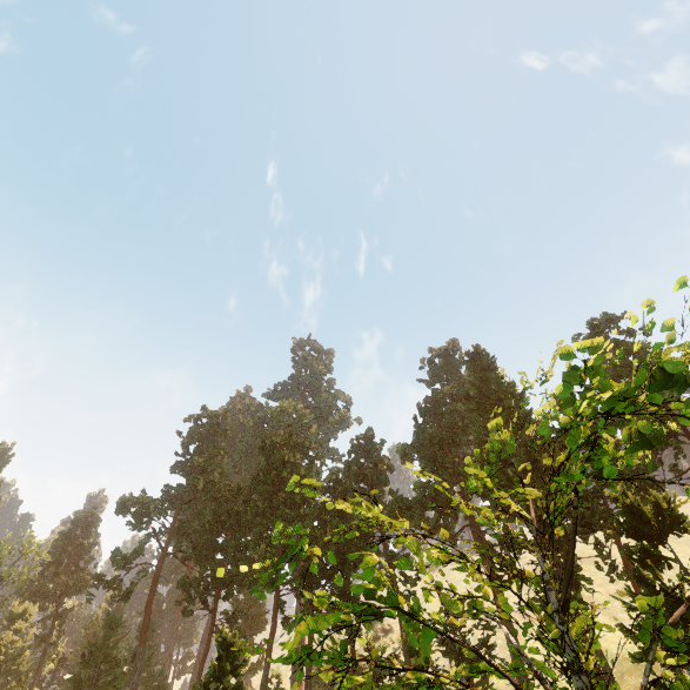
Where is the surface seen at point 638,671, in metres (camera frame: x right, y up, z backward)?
(27.00, -30.20, -35.31)

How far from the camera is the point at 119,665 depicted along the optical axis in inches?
1608

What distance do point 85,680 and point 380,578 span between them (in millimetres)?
50700

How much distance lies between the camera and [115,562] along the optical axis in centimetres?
4171

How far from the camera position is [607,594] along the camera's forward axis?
2064 inches

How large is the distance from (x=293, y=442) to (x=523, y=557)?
195ft

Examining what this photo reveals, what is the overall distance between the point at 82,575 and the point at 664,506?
6200cm

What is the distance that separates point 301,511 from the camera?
131 ft

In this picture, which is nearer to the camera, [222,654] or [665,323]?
[665,323]

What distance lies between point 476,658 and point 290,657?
35535 mm

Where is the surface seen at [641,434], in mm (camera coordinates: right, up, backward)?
(5995, -1843, -7703)

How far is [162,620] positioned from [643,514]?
80.7 meters

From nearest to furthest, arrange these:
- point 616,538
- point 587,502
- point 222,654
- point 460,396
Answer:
point 222,654 < point 616,538 < point 587,502 < point 460,396

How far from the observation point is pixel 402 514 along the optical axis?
40.8 metres

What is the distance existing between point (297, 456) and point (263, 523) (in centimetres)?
777

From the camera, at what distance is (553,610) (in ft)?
27.4

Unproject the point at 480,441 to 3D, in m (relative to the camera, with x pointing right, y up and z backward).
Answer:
(13.48, -9.80, -37.87)

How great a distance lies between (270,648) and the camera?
35335mm

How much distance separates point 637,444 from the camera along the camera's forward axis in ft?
25.7

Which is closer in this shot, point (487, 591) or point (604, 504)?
point (487, 591)

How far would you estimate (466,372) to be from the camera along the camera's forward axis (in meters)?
58.0

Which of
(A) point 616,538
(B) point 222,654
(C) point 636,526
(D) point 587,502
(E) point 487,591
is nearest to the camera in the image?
(E) point 487,591
